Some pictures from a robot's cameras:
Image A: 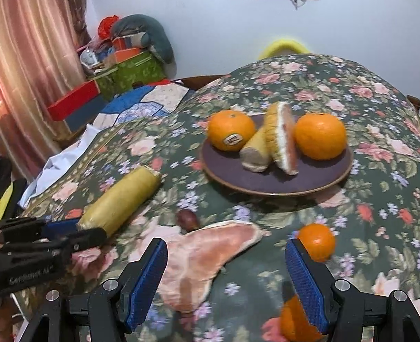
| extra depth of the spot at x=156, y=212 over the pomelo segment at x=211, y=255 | 0.065 metres |
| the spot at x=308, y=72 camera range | 0.466 metres |
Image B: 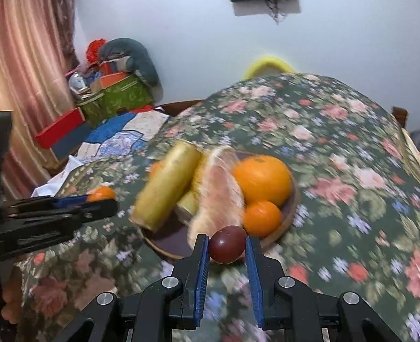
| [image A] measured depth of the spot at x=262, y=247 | 0.173 metres |
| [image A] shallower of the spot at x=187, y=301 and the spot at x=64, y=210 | the spot at x=187, y=301 |
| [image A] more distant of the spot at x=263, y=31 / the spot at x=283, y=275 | the spot at x=263, y=31 |
